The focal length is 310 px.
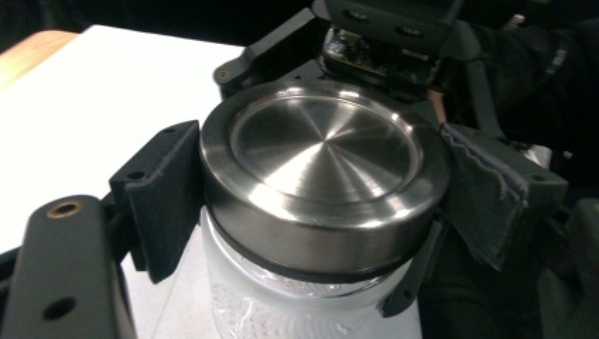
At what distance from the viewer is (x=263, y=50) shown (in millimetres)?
130

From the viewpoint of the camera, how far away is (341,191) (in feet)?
0.246

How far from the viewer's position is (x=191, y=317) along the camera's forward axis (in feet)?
0.763

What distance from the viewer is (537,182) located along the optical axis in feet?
0.217

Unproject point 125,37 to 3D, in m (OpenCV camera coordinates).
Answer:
(-0.288, -0.218, 0.502)

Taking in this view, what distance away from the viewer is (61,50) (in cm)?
46.6

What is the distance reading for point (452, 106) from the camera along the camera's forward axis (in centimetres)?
13.0

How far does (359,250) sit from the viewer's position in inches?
3.05

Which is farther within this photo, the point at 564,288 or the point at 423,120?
the point at 423,120

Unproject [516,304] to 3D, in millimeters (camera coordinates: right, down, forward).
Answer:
(187, 116, 263)

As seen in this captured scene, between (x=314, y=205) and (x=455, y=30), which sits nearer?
(x=314, y=205)

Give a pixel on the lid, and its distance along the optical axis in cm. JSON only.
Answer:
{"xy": [321, 151], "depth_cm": 8.5}

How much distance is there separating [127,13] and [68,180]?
0.797 metres

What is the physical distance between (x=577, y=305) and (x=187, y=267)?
25.4cm

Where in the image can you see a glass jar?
(283, 310)

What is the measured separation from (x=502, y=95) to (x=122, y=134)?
383 millimetres

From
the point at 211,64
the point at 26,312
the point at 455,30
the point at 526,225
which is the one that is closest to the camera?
the point at 26,312

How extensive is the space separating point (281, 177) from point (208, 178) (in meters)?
0.019

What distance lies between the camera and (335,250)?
0.075 metres
